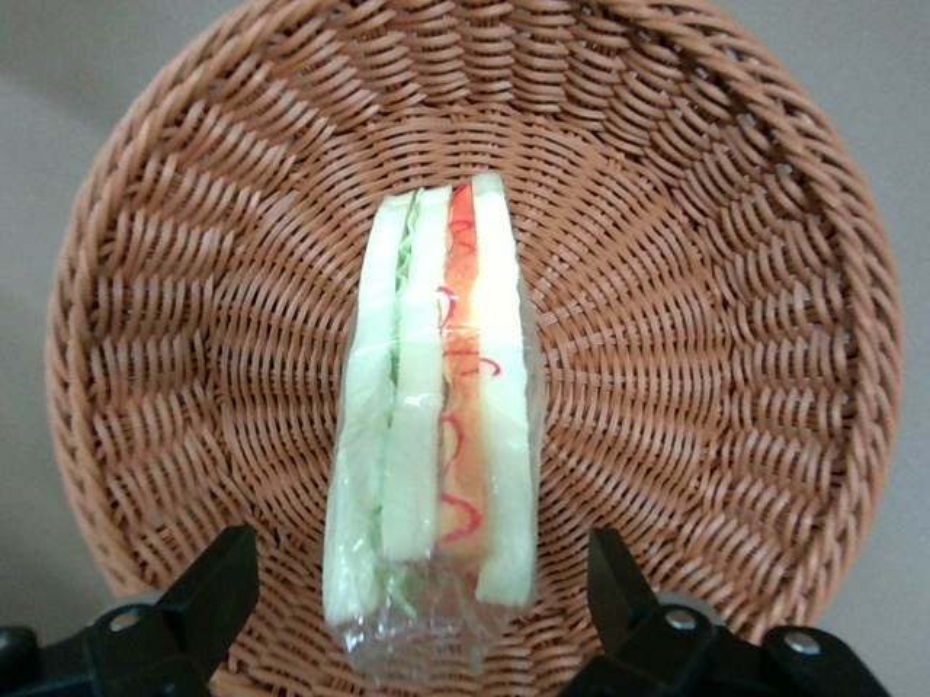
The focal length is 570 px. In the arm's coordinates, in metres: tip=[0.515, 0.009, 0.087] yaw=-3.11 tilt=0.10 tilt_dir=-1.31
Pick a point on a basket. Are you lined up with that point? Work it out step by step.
Basket: pixel (725, 291)
Going straight down, the gripper lands at: (427, 536)
Gap right in the picture ≈ 0.116 m
Gap up in the picture ≈ 0.072 m
Picture right, in the arm's axes = (cos(yaw), sin(yaw)) = (cos(-3.11), sin(-3.11)) = (-1.000, -0.032)
Picture up, in the arm's axes = (-sin(yaw), cos(yaw)) = (0.032, -1.000)
Move = gap right × picture right + gap up × picture up = 0.116 × (-1.000, -0.032) + 0.072 × (0.032, -1.000) = (-0.114, -0.076) m
Goal = tip + move = (0.515, 0.009) + (-0.114, -0.076) = (0.401, -0.067) m
Length of the move = √((-0.114)² + (-0.076)²) = 0.137 m
Lined up (within 0.02 m)? 0.137 ≥ 0.02, so no
